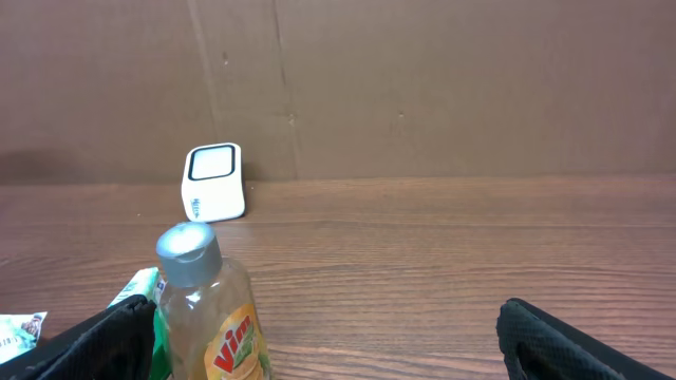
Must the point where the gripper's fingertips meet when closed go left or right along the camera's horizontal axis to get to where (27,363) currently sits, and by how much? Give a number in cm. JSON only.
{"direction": "left", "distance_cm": 5.4}

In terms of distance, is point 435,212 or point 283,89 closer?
point 435,212

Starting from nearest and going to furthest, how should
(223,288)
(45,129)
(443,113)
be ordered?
(223,288) → (443,113) → (45,129)

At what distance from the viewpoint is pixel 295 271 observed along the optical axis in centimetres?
40.7

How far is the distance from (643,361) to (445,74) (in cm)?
42.1

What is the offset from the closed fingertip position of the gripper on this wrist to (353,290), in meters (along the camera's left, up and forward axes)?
(-0.020, -0.077, 0.276)

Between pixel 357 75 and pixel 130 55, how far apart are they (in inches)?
16.05

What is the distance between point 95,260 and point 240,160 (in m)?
0.242

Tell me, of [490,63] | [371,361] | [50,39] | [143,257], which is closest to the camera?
[371,361]

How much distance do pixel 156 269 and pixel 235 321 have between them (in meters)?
0.187

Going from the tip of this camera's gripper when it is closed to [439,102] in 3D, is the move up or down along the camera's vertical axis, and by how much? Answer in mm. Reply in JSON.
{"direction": "up", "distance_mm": 174}

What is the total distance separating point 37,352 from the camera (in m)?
0.063

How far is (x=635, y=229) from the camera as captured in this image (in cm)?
42.8

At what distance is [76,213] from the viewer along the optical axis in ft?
1.966

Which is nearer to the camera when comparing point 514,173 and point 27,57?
point 514,173

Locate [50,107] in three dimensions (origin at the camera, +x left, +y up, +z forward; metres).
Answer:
(0.575, 0.163, 0.684)

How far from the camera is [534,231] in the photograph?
0.443 meters

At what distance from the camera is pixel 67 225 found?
1.850ft

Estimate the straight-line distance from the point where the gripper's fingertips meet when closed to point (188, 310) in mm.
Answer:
125

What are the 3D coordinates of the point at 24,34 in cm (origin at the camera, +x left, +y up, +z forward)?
(56.6, 28.1, 62.1)

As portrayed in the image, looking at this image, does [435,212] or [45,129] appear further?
[45,129]

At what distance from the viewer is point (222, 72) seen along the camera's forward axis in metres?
0.593

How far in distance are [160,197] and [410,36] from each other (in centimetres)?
51.8

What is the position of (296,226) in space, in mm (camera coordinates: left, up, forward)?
(57, -56, 502)

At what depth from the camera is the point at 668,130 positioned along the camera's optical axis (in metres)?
0.528

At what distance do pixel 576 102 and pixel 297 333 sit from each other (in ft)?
1.750

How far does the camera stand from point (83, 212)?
601 mm
